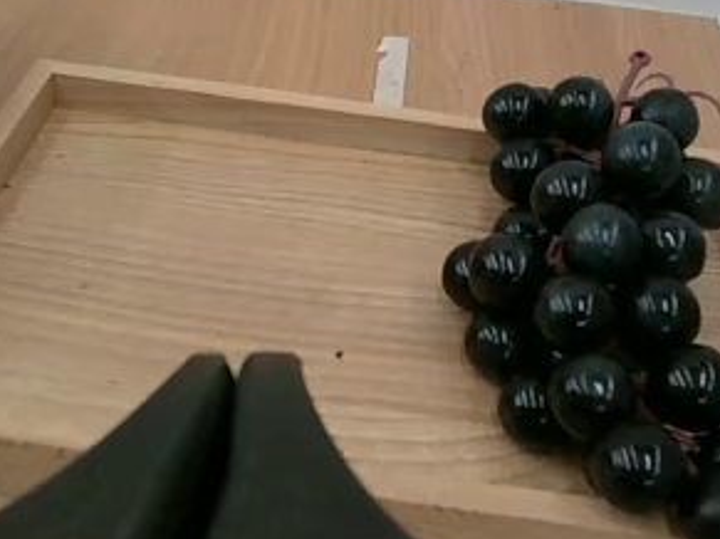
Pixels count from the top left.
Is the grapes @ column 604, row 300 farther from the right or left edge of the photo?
left
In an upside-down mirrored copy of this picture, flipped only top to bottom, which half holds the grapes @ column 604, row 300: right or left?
right
